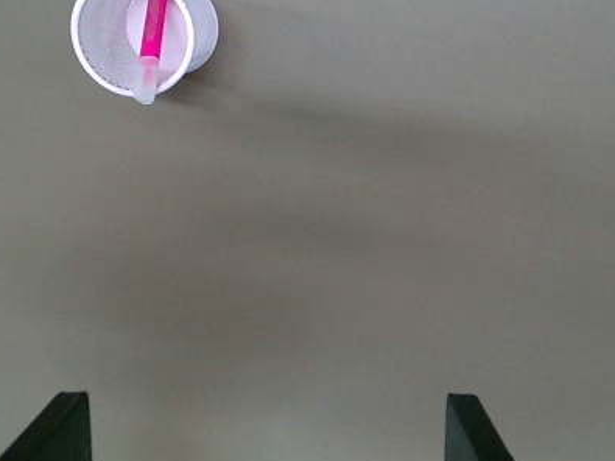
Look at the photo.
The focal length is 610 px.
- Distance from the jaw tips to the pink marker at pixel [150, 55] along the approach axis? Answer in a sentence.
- Only counting the approach direction, the pink marker at pixel [150, 55] is forward of the fingertip plane by 295mm.
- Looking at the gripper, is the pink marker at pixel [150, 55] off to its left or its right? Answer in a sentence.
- Aligning the TCP with the pink marker at pixel [150, 55] requires a shift to the left.
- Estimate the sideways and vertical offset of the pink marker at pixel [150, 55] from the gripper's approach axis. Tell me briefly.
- Go 108mm left and 129mm up.
